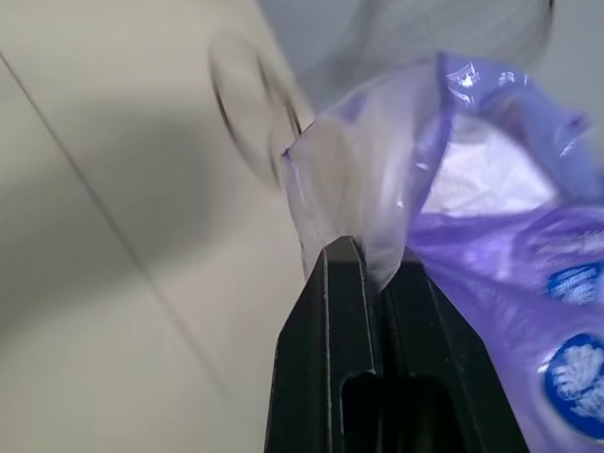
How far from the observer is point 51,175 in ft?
0.777

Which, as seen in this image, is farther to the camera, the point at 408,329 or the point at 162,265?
the point at 162,265

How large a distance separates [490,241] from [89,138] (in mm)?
252

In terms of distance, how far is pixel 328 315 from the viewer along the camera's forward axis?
0.066m

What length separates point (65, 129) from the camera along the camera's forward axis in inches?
10.10

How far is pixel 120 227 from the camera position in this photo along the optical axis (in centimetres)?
26.5

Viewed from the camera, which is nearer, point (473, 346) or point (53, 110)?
point (473, 346)

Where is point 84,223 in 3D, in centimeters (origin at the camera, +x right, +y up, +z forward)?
(-12.9, 0.2, 24.4)

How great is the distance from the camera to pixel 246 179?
0.421m

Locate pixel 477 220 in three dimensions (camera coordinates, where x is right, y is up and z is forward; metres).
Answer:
(0.049, 0.002, 0.118)

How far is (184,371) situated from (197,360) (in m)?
0.015

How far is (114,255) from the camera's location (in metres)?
0.253

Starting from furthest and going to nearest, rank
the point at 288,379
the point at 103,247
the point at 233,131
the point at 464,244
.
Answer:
the point at 233,131
the point at 103,247
the point at 464,244
the point at 288,379

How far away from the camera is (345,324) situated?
0.064 m

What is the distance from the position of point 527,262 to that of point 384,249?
0.065 meters

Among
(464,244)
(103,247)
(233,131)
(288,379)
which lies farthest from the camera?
(233,131)

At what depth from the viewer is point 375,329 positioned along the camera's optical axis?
2.65 inches

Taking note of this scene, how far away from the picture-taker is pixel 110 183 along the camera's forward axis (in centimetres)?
27.1

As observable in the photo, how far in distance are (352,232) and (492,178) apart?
2.34 inches

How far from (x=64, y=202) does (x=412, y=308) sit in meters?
0.231

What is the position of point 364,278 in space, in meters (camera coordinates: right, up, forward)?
(0.011, -0.009, 0.073)
